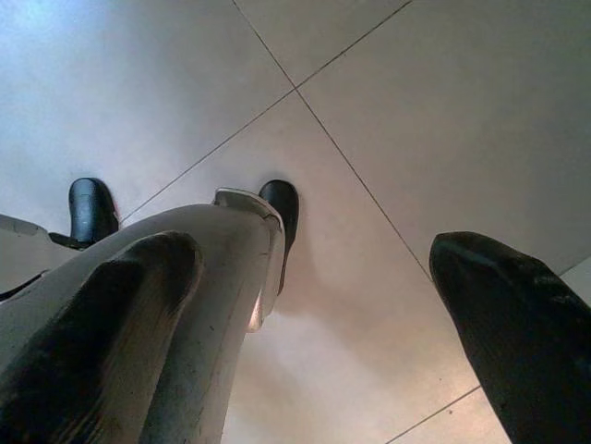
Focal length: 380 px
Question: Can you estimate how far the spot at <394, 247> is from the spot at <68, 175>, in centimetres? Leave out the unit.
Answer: 54

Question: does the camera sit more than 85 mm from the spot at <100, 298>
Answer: No.

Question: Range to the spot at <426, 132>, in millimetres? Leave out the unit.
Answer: 566

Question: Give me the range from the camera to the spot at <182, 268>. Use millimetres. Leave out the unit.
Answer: 94

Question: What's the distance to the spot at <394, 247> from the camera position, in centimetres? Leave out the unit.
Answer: 60

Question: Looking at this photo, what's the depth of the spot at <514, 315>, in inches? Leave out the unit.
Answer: 3

